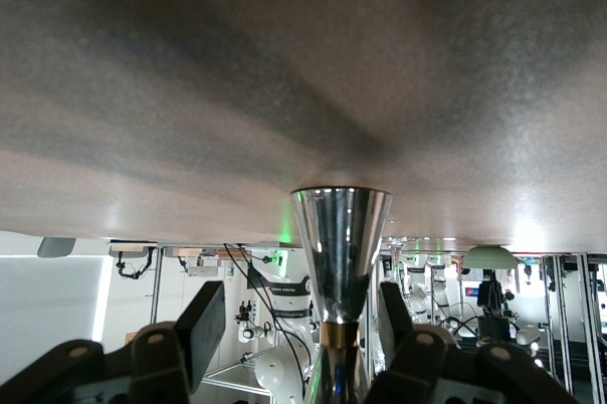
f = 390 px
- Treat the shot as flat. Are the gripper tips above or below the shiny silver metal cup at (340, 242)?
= below
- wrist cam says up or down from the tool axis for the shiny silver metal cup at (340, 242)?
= up
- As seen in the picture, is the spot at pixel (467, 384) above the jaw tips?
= no
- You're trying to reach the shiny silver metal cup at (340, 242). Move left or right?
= right
